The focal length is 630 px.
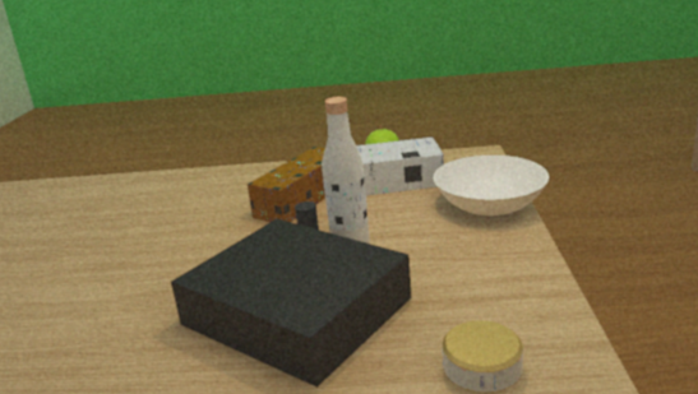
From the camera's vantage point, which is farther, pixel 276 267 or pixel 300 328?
pixel 276 267

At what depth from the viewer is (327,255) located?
80.8cm

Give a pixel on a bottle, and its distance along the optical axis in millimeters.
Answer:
(343, 176), 888 millimeters

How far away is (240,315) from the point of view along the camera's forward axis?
0.720 metres

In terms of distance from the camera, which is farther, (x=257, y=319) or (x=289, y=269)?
(x=289, y=269)

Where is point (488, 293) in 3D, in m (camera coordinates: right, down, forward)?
(0.180, 0.126, 0.812)

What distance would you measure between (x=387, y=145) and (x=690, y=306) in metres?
1.115

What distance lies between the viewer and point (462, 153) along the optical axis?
1276 mm

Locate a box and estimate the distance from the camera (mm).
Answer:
[287, 186], 1036 mm

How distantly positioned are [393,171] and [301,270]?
388 millimetres

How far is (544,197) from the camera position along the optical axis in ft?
8.035

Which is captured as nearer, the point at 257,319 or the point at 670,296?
the point at 257,319

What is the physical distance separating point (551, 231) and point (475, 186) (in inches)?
47.64

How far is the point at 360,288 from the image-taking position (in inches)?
28.72

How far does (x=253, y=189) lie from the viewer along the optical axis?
1056 mm

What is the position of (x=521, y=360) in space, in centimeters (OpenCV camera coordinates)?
(17.9, 17.0, 65.3)

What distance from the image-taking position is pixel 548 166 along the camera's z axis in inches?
107.21

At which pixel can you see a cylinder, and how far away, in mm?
(306, 214), 976 mm

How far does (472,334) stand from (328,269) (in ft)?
0.637

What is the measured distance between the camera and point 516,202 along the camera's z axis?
3.130ft
